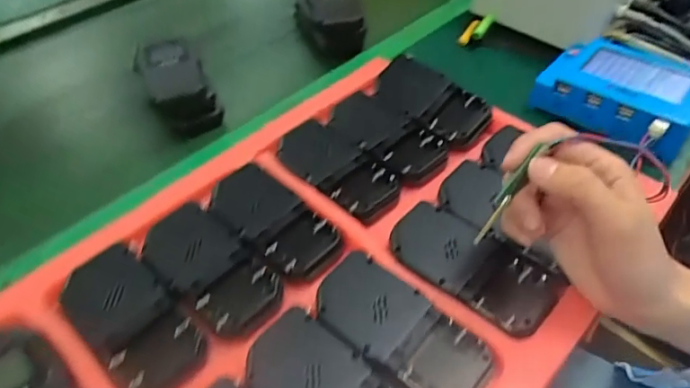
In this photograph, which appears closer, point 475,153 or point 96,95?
point 475,153

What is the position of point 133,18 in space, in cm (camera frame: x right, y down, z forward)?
(-32.4, -26.9, 77.3)

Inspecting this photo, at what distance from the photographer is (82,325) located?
1.055 feet

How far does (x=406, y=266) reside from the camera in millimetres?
348

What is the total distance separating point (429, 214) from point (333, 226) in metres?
0.07

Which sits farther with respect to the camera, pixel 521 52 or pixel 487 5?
pixel 487 5

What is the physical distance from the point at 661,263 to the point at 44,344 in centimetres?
36.8

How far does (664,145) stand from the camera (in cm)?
43.4

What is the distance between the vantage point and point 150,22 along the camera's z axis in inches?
30.92

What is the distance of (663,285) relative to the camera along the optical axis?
0.28 meters

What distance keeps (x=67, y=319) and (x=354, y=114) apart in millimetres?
277

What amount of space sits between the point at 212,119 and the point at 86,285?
212 mm

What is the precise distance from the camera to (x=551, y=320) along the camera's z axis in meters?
0.32

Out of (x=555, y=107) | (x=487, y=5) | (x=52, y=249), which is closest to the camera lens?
(x=52, y=249)

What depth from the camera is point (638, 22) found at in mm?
516

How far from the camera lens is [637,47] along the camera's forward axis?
20.36 inches

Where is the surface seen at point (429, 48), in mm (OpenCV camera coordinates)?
(101, -174, 602)

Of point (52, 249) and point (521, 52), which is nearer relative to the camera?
point (52, 249)

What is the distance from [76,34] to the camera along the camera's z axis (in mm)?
768

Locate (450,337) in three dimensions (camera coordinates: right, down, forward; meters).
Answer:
(0.067, 0.090, 0.318)

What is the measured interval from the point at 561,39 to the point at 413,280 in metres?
0.67

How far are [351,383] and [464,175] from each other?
19.0cm

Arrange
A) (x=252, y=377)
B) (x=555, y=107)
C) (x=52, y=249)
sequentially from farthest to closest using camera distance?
(x=555, y=107) → (x=52, y=249) → (x=252, y=377)
